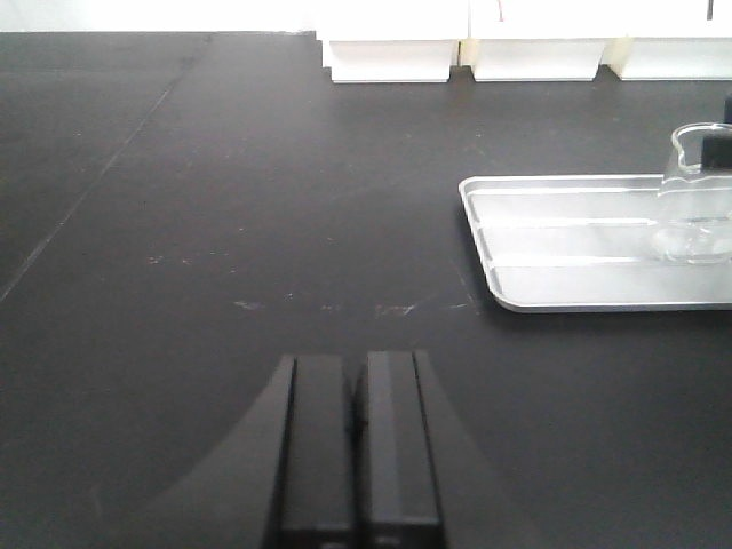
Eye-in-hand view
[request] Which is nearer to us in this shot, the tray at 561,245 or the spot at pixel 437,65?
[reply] the tray at 561,245
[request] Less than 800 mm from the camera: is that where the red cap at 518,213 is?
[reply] I'd need a view that shows the red cap, and this one doesn't.
